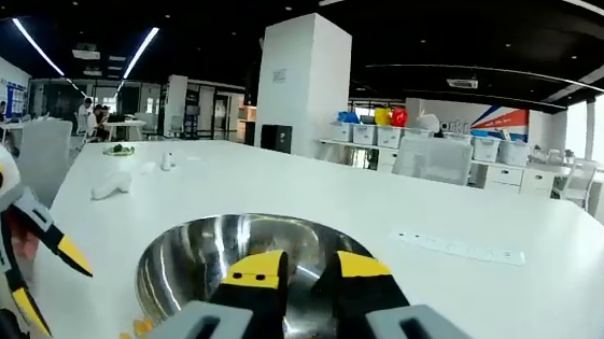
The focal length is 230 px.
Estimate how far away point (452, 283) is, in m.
0.23
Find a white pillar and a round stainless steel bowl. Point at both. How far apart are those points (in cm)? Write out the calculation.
White pillar: at (307, 51), depth ≈ 284.7 cm
Round stainless steel bowl: at (183, 267), depth ≈ 16.8 cm
Difference across the image ≈ 135.1 cm
Depth difference = 284.7 − 16.8 = 267.9 cm
Distance = √(difference across the image² + depth difference²) = √(135.1² + 267.9²) = 300.0 cm
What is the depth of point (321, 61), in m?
2.94
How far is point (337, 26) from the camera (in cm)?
320.0
